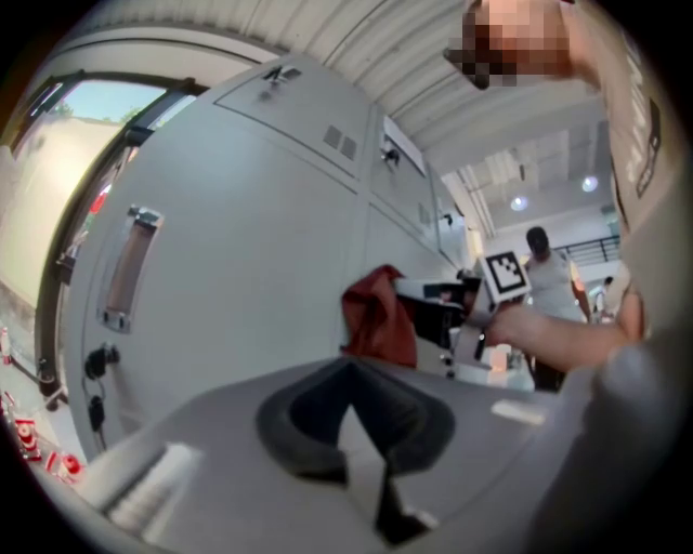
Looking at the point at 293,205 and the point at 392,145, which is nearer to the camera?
the point at 293,205

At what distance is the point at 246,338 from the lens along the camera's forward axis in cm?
13.3

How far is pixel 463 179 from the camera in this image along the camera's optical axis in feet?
12.239

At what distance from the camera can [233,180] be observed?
0.456ft

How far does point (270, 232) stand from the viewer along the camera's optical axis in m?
0.161

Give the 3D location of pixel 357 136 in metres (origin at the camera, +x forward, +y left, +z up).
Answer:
(0.289, -0.021, 0.305)

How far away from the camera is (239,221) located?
0.466 ft

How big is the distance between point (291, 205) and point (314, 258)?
0.231 ft

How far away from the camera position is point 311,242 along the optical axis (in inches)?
7.52

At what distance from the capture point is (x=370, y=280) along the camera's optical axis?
0.728 feet

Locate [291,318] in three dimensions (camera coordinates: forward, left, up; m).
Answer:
(0.164, 0.059, -0.043)

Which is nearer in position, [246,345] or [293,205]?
[246,345]

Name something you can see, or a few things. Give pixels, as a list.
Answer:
- long handle (129, 271)

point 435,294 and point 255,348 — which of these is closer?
point 255,348

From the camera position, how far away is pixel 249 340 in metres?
0.135

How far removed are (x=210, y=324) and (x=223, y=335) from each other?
0.62 inches

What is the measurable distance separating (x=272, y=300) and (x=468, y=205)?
6190 mm

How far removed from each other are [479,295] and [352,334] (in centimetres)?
16.1
